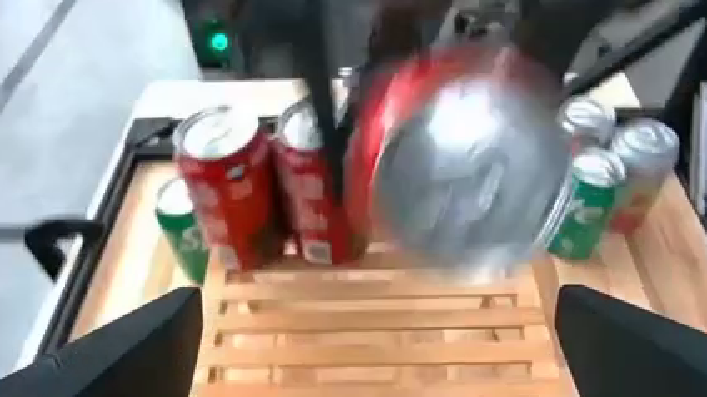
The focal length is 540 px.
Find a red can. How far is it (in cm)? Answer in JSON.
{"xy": [222, 149], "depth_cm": 34.4}
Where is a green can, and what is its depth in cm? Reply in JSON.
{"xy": [601, 174], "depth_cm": 53.5}
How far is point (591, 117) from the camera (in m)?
0.590
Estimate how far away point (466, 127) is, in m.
0.178
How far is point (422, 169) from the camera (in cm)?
18.1
